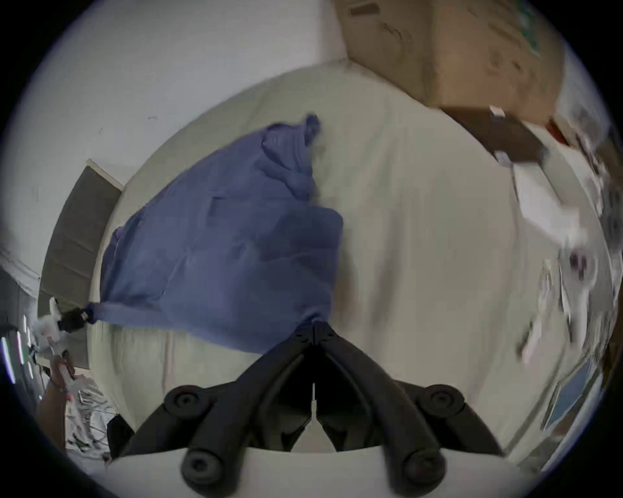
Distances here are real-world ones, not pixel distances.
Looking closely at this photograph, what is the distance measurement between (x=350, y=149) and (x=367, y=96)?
0.537ft

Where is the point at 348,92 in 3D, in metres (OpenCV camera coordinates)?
(0.070, -0.296, 0.261)

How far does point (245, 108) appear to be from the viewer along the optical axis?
1.196ft

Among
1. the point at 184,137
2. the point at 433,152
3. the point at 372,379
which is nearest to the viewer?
the point at 372,379

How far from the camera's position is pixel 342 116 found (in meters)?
0.228

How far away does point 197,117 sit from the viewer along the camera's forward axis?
0.549 meters

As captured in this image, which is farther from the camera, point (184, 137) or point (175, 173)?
point (184, 137)

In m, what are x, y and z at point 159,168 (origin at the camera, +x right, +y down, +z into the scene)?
(-0.507, -0.272, 0.438)

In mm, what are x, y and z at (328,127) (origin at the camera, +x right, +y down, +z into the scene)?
(24, -173, 224)

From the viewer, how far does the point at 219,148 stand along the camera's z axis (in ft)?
0.990

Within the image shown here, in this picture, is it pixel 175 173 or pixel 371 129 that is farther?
pixel 175 173

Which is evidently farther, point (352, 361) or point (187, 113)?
point (187, 113)

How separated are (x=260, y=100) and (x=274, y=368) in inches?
20.96

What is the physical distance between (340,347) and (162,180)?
1.849 feet

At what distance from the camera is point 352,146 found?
0.197 meters

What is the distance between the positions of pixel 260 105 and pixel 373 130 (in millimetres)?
312

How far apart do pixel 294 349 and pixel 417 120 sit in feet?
0.971

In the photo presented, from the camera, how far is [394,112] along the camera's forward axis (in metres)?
0.205

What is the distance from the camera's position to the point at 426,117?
186 mm

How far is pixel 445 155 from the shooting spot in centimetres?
15.7

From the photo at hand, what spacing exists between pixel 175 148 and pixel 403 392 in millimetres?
758

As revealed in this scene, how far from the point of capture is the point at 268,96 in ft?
1.174

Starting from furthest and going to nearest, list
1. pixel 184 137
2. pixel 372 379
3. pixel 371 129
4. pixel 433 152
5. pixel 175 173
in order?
pixel 184 137, pixel 175 173, pixel 371 129, pixel 433 152, pixel 372 379
